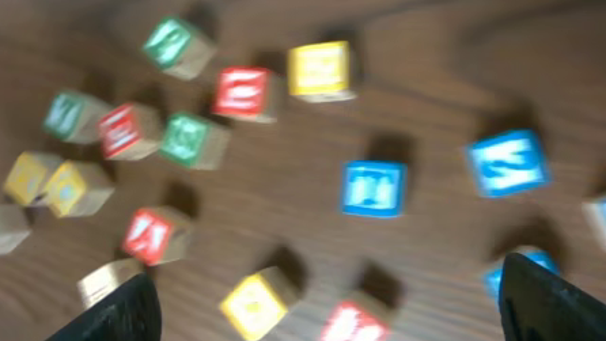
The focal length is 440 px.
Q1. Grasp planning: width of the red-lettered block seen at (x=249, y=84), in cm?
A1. 4.3 centimeters, roughly.

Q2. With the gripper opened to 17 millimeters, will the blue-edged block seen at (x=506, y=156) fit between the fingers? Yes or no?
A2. No

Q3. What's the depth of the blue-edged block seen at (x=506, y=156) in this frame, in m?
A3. I'd say 0.231 meters.

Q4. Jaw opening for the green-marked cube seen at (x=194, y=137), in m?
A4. roughly 0.040 meters

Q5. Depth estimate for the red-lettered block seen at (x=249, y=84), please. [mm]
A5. That's 283 millimeters.

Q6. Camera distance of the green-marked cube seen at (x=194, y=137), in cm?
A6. It's roughly 29.1 centimeters from the lens.

